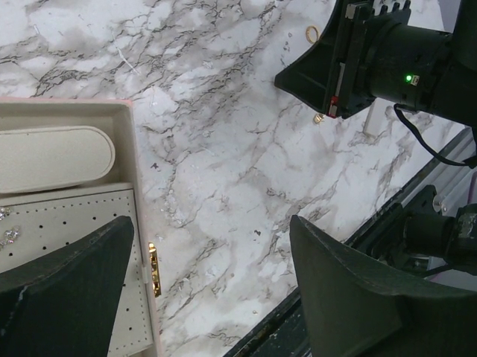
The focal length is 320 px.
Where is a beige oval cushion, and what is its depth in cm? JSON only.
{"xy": [39, 158], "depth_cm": 17.0}
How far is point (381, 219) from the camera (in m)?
0.478
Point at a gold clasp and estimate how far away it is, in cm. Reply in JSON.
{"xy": [153, 269], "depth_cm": 21.4}
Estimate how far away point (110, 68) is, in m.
0.270
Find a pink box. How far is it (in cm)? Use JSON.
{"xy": [130, 149], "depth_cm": 19.9}
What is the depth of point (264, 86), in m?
0.357
